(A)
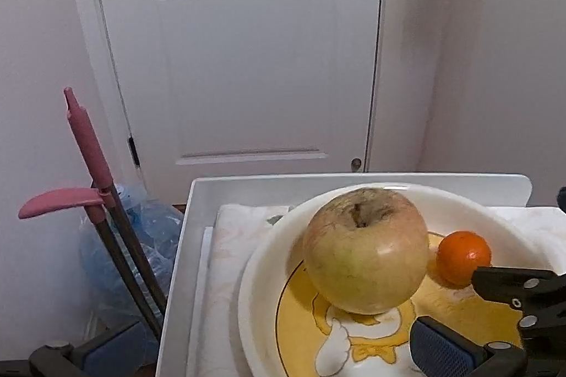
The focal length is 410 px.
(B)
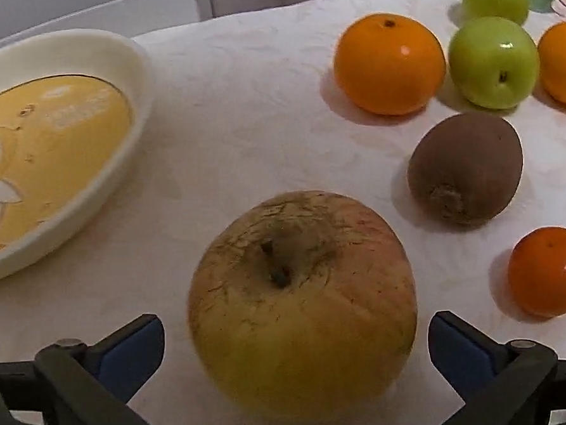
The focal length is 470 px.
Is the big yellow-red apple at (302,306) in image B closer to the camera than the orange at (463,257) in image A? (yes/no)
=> Yes.
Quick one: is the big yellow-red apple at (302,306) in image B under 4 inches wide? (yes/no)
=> Yes.
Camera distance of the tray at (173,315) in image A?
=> 8.2 inches.
